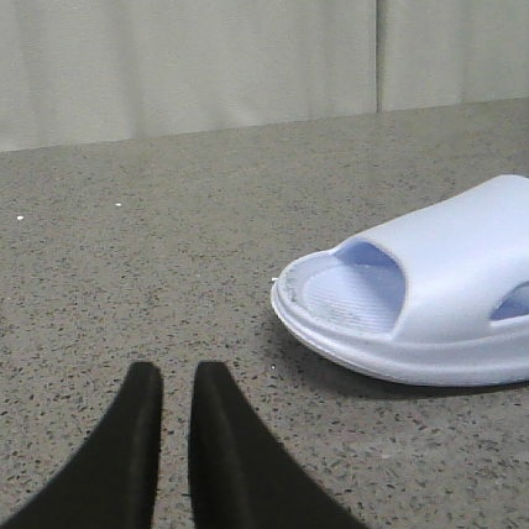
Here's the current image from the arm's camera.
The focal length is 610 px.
The TCP must translate sideways to align with the slipper @ <451, 293>, by 10 cm to the right.
To be level with the slipper @ <451, 293>, the gripper must still advance 11 cm.
